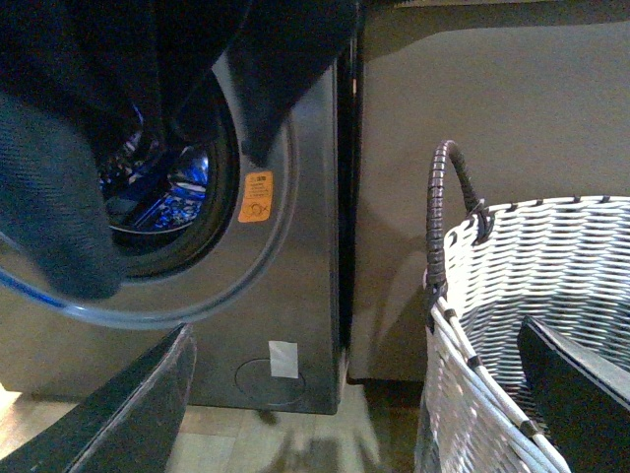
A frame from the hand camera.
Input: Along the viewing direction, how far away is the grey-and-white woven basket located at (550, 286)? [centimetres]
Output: The grey-and-white woven basket located at (550, 286) sits about 46 centimetres away.
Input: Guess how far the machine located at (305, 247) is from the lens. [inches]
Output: 19 inches, roughly.
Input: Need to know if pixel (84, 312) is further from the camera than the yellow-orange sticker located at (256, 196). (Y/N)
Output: Y
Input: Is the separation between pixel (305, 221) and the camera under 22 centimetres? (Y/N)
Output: N
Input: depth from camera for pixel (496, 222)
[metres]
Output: Pixel (496, 222) sits about 0.39 metres away.
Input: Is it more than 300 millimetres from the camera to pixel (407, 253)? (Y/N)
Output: Y
